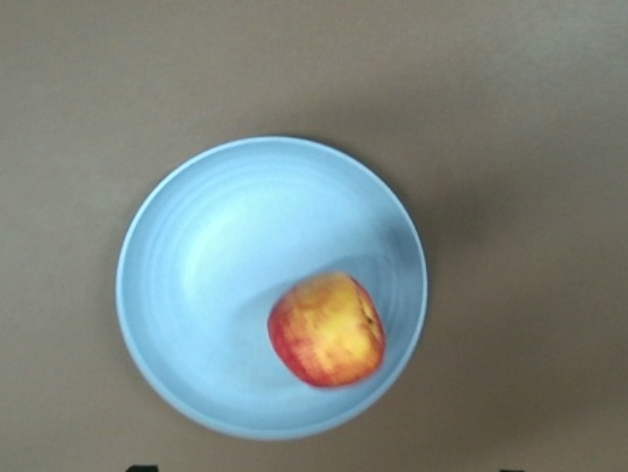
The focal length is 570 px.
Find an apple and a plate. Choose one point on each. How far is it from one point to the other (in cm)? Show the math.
Apple: at (325, 331), depth ≈ 33.8 cm
Plate: at (186, 282), depth ≈ 38.3 cm
Gap across the image ≈ 10.0 cm
Depth gap = 38.3 - 33.8 = 4.5 cm
Distance = √(gap across the image² + depth gap²) = √(10.0² + 4.5²) = 11.0 cm
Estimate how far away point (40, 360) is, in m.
0.385
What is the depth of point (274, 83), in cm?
37.1
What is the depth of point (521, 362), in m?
0.442
